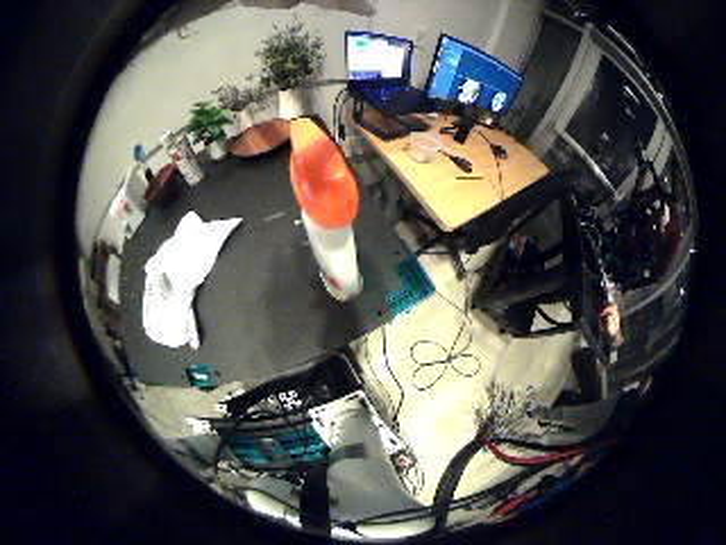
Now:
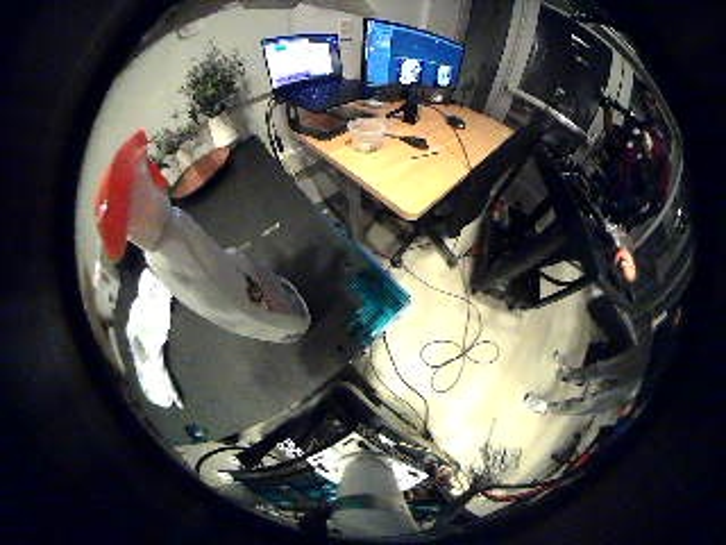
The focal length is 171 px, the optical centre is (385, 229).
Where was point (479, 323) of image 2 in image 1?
[470, 337]
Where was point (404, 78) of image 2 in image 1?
[463, 96]
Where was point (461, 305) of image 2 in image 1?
[458, 316]
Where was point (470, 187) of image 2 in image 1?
[497, 214]
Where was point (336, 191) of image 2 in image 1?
[373, 182]
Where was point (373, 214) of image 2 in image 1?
[401, 212]
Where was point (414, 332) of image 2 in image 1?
[411, 328]
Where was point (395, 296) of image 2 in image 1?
[425, 288]
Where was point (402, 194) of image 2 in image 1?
[443, 207]
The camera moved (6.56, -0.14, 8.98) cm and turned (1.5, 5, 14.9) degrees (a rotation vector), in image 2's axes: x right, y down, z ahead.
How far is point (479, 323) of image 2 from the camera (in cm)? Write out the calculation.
Match in image 1: (470, 337)
Lens distortion: too large to triangulate
Estimated depth ≈ 93.8 cm
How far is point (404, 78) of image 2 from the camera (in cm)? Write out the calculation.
Match in image 1: (463, 96)
Lens distortion: too large to triangulate
Estimated depth ≈ 76.1 cm
